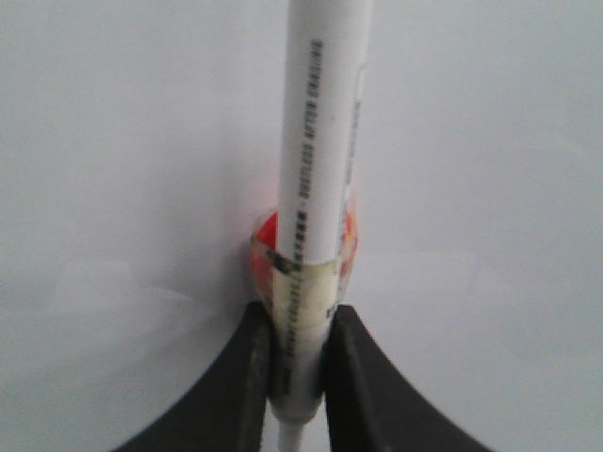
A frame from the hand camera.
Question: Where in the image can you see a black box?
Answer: There isn't a black box in this view.

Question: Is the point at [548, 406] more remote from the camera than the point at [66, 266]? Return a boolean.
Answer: true

